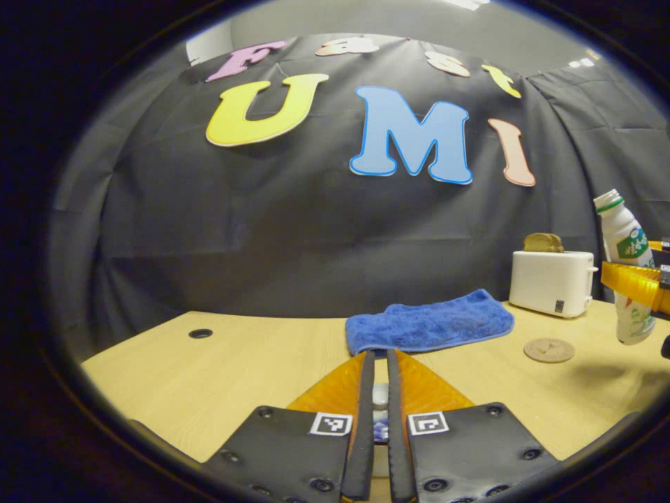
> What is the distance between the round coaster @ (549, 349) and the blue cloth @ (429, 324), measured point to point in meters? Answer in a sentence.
From the round coaster @ (549, 349) to the blue cloth @ (429, 324) it is 0.245 m.
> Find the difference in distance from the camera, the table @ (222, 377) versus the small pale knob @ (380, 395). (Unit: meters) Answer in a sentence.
Taking the small pale knob @ (380, 395) as the reference, the table @ (222, 377) is farther away by 0.168 m.
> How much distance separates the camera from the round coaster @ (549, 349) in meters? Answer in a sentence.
The camera is separated from the round coaster @ (549, 349) by 0.196 m.
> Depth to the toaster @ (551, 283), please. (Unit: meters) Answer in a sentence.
The toaster @ (551, 283) is at a depth of 0.324 m.
